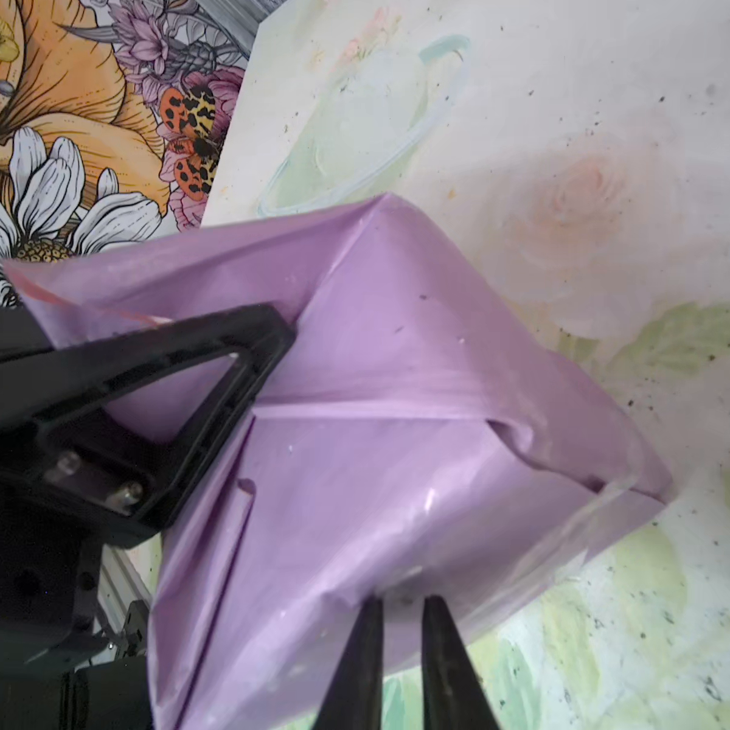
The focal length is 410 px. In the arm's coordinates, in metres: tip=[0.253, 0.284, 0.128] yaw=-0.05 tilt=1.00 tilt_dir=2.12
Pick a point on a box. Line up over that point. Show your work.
Box: pixel (429, 329)
Where the gripper would land: (409, 617)
Error right in the image ≈ 0.022 m
Error up in the image ≈ 0.058 m
Image right, in the arm's axes = (cos(yaw), sin(yaw)) = (cos(-0.05), sin(-0.05)) = (0.999, -0.050)
Image up, in the arm's axes = (-sin(yaw), cos(yaw)) = (0.050, 0.999)
Move = error right × image right + error up × image up = 0.022 × (0.999, -0.050) + 0.058 × (0.050, 0.999) = (0.025, 0.057) m
Target = tip + move = (0.253, 0.284) + (0.025, 0.057) = (0.278, 0.341) m
Length of the move = √(0.025² + 0.057²) = 0.062 m
Lined up already (within 0.02 m)? 0.062 ≥ 0.02, so no
